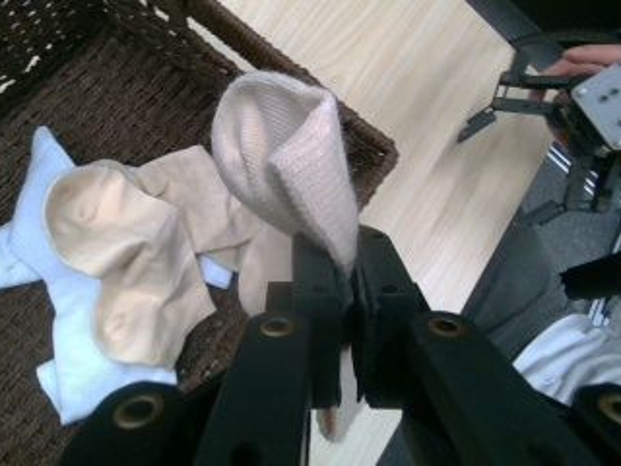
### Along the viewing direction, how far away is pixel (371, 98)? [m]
Pixel (371, 98) has a depth from the camera of 0.427m.

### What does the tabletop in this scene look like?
It is a light-coloured surface with a wood-grain look.

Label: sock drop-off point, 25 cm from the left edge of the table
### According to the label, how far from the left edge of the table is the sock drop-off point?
25 cm

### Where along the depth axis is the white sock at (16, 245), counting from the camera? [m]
Measured from the camera, the white sock at (16, 245) is 0.281m away.

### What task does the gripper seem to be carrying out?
It seems to be moving a sock into or out of a basket.

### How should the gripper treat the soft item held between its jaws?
Keep a gentle but firm grip so the fabric doesn't slip or get stretched.

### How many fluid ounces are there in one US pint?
16 fluid ounces

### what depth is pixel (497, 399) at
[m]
Relative to the camera, pixel (497, 399) sits at a depth of 0.056m.

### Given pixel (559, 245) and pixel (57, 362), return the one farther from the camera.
Depth comparison of pixel (559, 245) and pixel (57, 362): the farther is pixel (559, 245).

